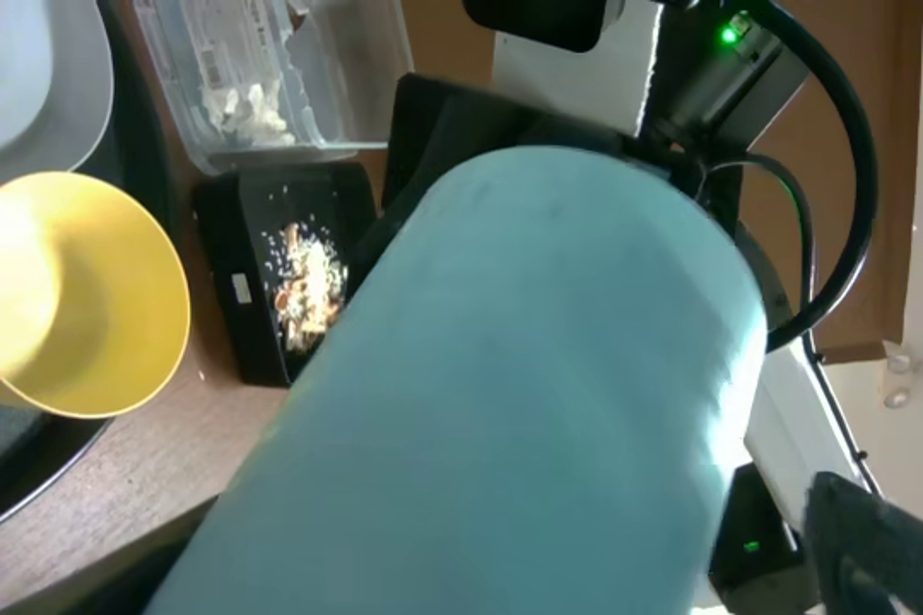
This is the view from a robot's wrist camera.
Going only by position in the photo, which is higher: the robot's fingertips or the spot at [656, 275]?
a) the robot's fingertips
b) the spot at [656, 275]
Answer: b
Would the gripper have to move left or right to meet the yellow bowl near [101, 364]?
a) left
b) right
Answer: a
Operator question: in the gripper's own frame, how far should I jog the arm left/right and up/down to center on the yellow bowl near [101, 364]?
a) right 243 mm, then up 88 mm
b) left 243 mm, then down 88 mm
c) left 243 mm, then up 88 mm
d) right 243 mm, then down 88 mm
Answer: b
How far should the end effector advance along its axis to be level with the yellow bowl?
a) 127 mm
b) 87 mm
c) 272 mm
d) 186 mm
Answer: d
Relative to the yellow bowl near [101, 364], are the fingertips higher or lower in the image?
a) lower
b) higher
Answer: a
